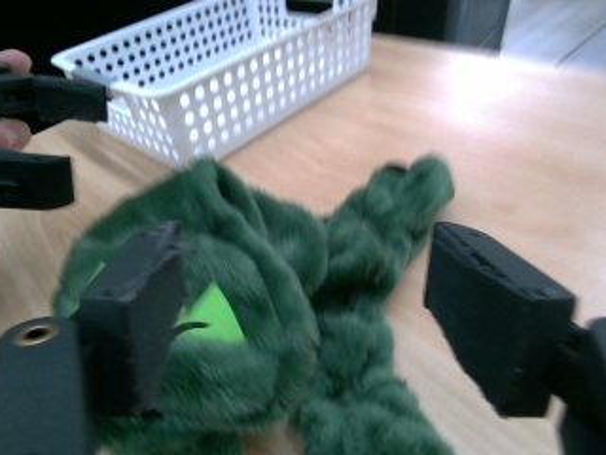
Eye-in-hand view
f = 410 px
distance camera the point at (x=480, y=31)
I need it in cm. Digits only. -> 168.3
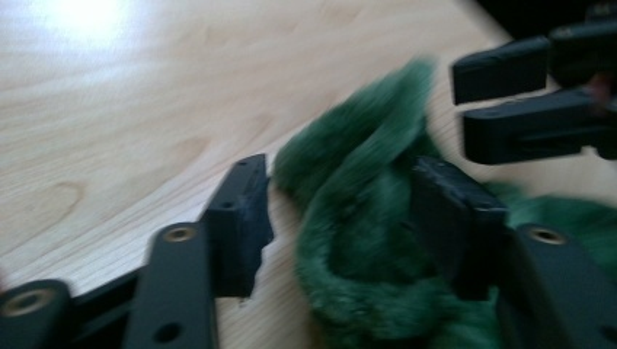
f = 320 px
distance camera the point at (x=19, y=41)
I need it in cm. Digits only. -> 13.1
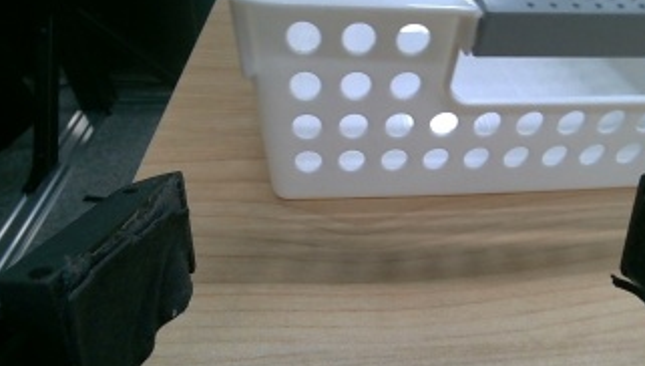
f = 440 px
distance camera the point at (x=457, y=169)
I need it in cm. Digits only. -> 15.8
